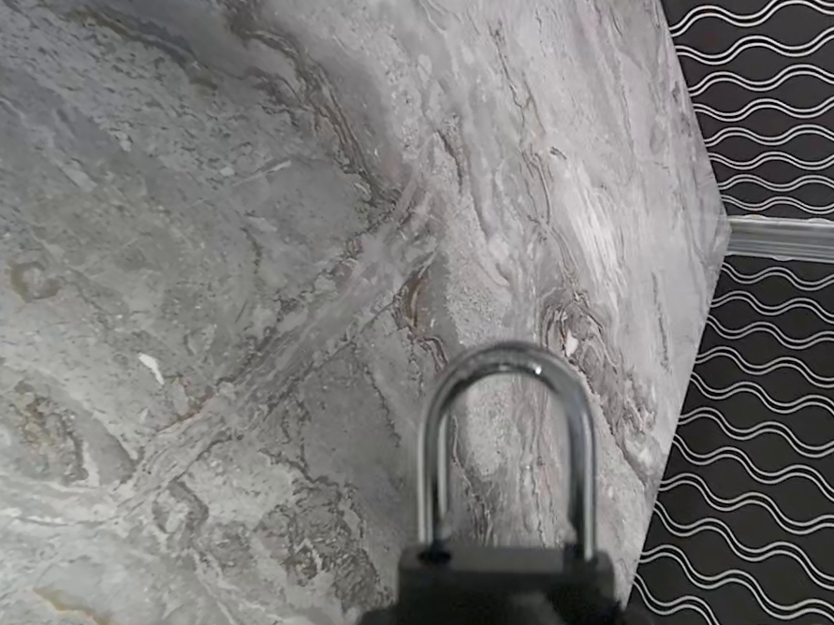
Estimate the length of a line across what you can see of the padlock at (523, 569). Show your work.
Real span ≈ 2.9 cm
Edges: (400, 566), (612, 572)
Span in the image = √((612 - 400)² + (572 - 566)²) = 212 px
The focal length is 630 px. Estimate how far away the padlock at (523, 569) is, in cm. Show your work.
Depth = focal length × real span / span in the image = 630 × 2.9 / 212 = 8.6 cm
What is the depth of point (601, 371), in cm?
56.8
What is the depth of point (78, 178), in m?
0.217
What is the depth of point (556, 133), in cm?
46.4
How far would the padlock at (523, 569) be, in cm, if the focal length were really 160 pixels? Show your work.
Depth = focal length × real span / span in the image = 160 × 2.9 / 212 = 2.2 cm
